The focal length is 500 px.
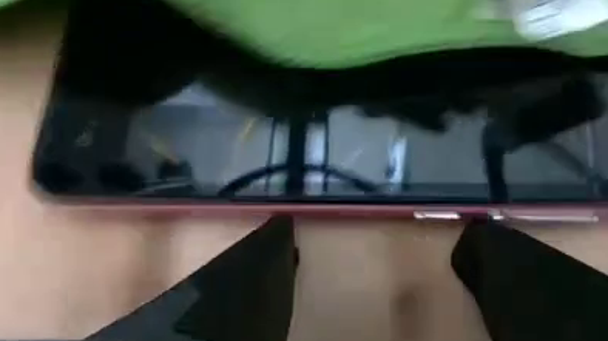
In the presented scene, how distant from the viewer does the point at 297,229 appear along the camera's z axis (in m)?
0.108

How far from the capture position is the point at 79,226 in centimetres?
11.2

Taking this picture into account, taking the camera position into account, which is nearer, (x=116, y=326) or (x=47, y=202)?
(x=116, y=326)

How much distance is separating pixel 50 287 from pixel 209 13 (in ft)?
0.222

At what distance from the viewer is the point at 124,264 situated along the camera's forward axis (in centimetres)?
10.9

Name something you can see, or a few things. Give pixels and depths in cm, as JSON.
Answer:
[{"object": "phone", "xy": [371, 139], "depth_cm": 10.9}]

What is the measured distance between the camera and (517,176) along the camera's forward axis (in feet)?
0.335

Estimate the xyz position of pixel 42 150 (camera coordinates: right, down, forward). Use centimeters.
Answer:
(-5.8, -0.5, 11.5)

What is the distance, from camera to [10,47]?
5.12 inches

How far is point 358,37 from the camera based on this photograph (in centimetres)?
11.1

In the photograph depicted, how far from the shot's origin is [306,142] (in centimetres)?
11.0

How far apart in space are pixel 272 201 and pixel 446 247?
0.038 metres

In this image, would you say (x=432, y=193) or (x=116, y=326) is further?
(x=432, y=193)

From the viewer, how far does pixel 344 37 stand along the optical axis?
0.112 meters

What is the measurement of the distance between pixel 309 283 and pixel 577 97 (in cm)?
7.2

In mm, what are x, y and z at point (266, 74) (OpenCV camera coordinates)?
(-9, -22, 117)

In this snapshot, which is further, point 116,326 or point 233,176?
point 233,176

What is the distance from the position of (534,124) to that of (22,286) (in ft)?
0.378
